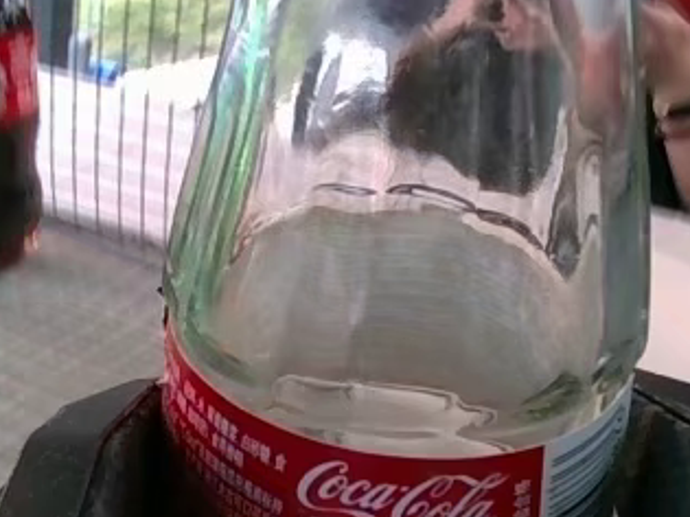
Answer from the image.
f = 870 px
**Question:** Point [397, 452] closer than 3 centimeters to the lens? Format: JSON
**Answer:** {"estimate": false}

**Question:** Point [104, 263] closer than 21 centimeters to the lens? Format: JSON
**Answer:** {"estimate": false}

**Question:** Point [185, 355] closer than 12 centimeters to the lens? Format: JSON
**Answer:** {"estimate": true}

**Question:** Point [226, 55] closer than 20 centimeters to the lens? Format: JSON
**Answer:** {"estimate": true}

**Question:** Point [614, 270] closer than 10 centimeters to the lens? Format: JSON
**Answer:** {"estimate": true}

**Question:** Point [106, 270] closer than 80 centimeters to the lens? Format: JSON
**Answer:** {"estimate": true}

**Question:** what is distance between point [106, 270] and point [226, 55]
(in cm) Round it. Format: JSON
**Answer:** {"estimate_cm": 32}

